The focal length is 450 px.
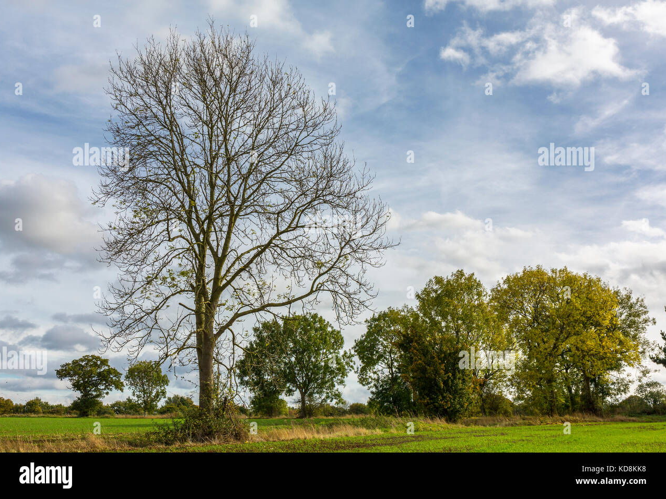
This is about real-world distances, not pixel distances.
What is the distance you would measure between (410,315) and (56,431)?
27.3 meters

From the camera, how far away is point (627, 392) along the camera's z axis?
4099 cm

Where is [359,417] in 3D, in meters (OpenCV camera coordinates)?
(1.65, 10.67, 28.45)

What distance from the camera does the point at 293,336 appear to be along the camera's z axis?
19.6 meters

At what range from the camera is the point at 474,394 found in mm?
36071

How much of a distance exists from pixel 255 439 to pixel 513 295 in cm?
3153

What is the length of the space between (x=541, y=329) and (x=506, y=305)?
3.54m

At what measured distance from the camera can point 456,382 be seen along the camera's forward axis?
32.2 meters

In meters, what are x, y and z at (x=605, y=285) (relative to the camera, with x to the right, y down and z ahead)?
(25.06, 3.34, 41.33)

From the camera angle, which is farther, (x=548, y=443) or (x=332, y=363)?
(x=332, y=363)

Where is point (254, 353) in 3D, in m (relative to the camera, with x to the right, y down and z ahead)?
(-3.04, 4.01, 17.28)

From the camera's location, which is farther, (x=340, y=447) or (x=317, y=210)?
(x=317, y=210)

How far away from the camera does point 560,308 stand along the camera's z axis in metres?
38.7

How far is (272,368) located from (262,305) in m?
2.44

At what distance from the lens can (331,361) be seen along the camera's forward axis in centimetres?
4856

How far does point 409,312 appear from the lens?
40.0 metres

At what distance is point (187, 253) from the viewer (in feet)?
57.5

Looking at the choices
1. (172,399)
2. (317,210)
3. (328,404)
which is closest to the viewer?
(317,210)

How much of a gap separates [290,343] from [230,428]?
597 centimetres

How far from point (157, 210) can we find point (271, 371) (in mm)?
7466

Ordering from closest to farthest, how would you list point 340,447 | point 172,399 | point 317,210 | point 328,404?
point 340,447 < point 317,210 < point 172,399 < point 328,404

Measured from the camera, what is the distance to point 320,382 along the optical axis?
156ft

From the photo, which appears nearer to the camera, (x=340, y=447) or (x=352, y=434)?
(x=340, y=447)
